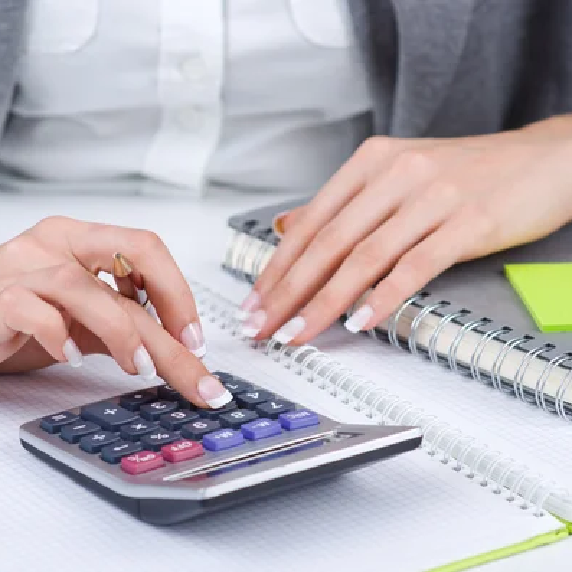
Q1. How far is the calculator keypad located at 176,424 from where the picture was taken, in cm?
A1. 68.6 cm

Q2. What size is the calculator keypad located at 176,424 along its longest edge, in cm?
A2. 9.6 cm

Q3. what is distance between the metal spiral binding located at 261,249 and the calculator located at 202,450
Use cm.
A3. 22.4 cm

